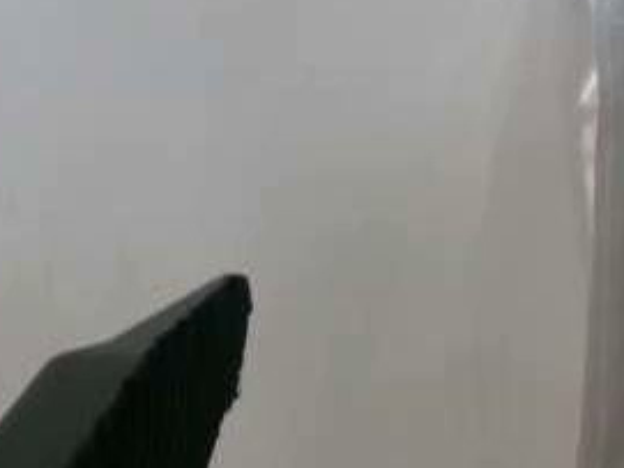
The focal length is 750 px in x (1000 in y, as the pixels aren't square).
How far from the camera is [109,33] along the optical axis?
1.425ft

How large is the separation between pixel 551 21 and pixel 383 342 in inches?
6.64

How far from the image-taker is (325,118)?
1.406 feet

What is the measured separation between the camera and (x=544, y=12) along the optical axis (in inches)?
15.88

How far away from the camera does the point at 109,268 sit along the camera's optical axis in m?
0.458

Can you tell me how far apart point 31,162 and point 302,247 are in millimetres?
149

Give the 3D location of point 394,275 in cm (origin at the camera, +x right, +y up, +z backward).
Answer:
(4.9, -1.8, -43.9)

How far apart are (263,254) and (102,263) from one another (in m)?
0.089

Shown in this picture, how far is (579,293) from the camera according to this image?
16.86 inches

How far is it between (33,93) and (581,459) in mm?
326

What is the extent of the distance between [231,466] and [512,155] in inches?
8.67

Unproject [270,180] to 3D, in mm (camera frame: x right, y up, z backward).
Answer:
(-20, 22, -438)

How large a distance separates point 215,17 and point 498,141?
6.33 inches

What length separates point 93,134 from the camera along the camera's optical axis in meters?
0.445

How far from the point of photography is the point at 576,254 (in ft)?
1.394

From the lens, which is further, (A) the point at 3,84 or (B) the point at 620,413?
(A) the point at 3,84

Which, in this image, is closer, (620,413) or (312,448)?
(620,413)

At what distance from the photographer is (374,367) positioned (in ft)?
1.479

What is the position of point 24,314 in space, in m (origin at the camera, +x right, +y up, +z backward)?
(-0.158, -0.036, -0.469)

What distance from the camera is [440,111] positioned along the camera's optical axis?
0.420 m
